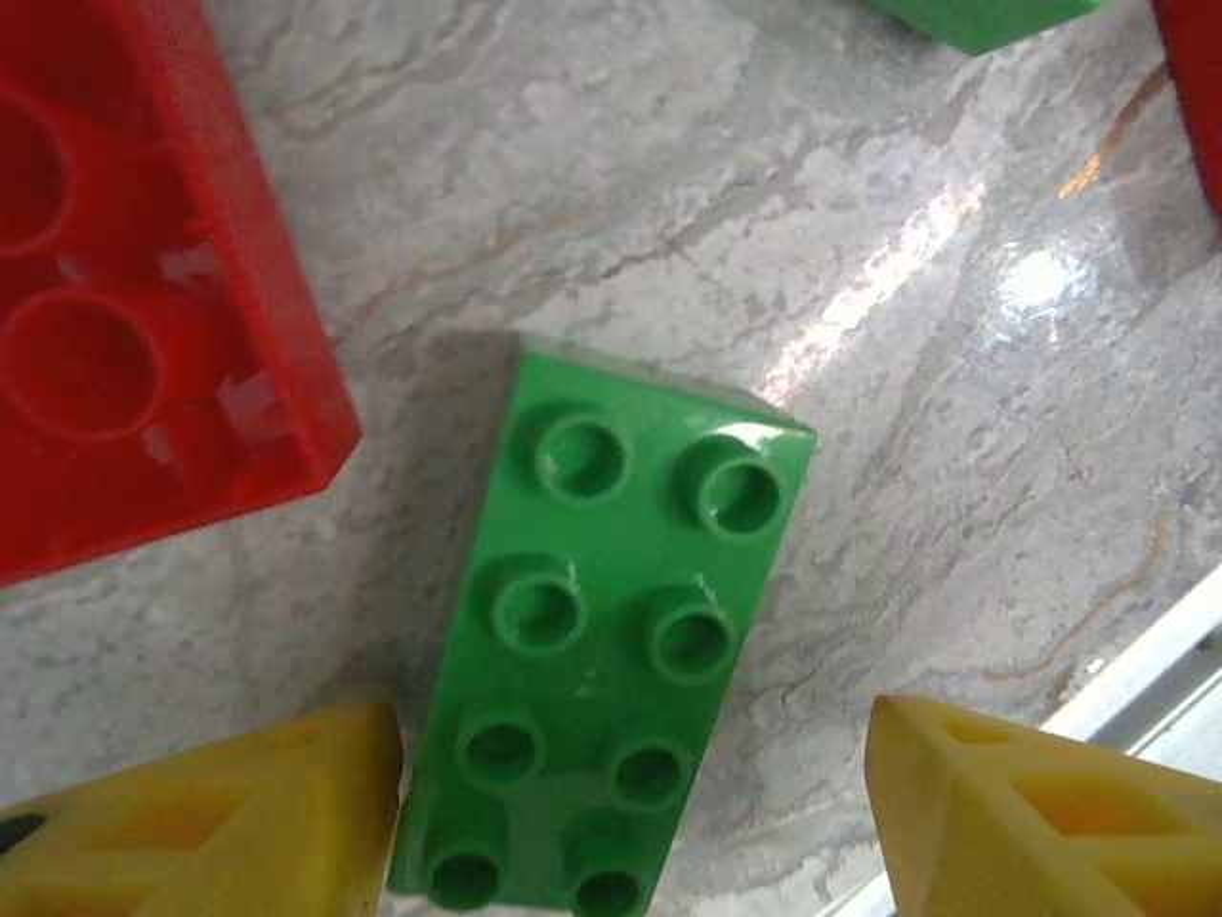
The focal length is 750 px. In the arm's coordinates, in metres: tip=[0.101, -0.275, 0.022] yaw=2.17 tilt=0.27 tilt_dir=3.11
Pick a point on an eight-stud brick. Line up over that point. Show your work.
Eight-stud brick: pixel (602, 652)
Going straight down, the gripper lands at: (630, 741)
Error right in the picture ≈ -0.005 m
Error up in the picture ≈ 0.018 m
Picture right, in the arm's axes = (cos(yaw), sin(yaw)) = (cos(2.17), sin(2.17)) = (-0.564, 0.826)
Picture up, in the arm's axes = (-sin(yaw), cos(yaw)) = (-0.826, -0.564)
Move = error right · picture right + error up · picture up = -0.005 · (-0.564, 0.826) + 0.018 · (-0.826, -0.564) = (-0.012, -0.014) m
Goal = tip + move = (0.101, -0.275) + (-0.012, -0.014) = (0.089, -0.289) m
Distance to move = √((-0.012)² + (-0.014)²) = 0.018 m
Lined up before moving (within 0.02 m)? 0.018 < 0.02, so yes
